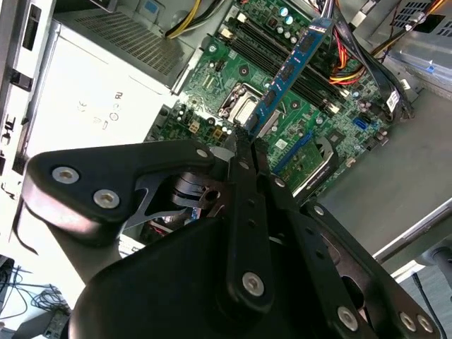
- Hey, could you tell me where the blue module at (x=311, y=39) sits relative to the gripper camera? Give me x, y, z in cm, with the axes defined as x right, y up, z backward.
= (4.5, 6.7, -14.6)
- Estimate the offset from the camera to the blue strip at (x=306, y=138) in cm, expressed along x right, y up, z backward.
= (10.2, 3.7, -34.8)
